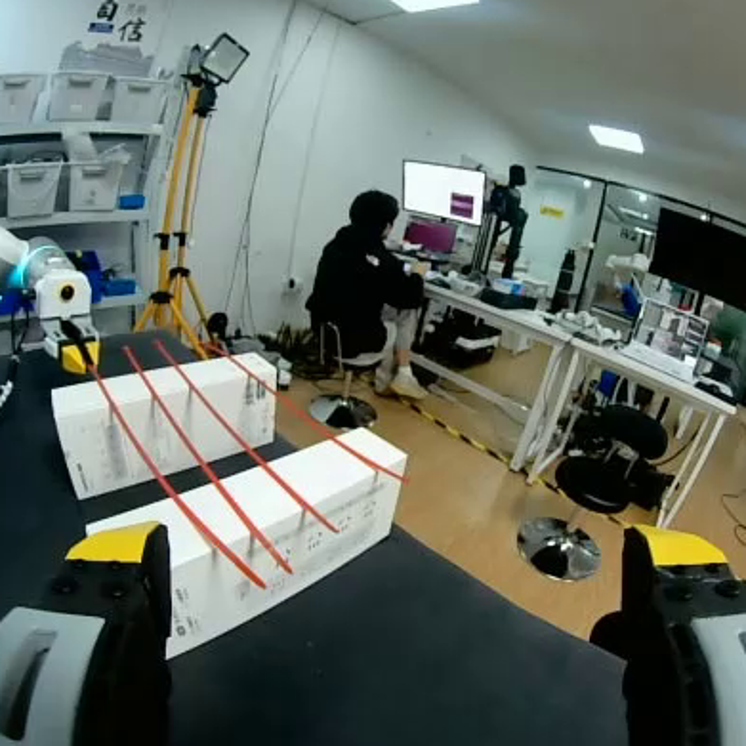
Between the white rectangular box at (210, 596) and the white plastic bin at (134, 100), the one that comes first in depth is the white rectangular box.
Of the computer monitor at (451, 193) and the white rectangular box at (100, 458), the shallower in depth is the white rectangular box.
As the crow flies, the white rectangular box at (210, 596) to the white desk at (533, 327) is 1717 mm.
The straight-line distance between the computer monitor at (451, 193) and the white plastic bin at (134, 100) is 1902 mm.
